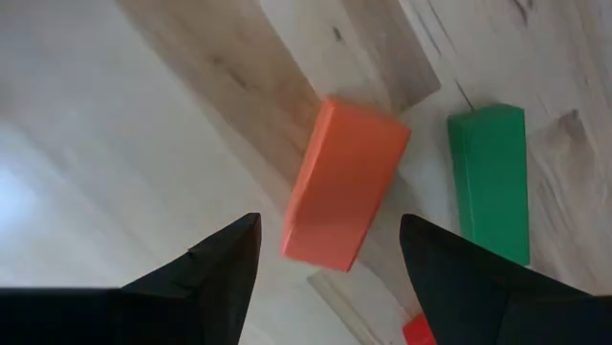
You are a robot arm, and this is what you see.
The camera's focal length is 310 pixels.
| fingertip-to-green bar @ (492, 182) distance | 0.072 meters |
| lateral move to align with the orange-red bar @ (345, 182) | right 0.003 meters |
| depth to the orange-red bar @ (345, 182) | 0.112 meters |
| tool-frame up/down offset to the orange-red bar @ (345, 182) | up 0.015 meters |
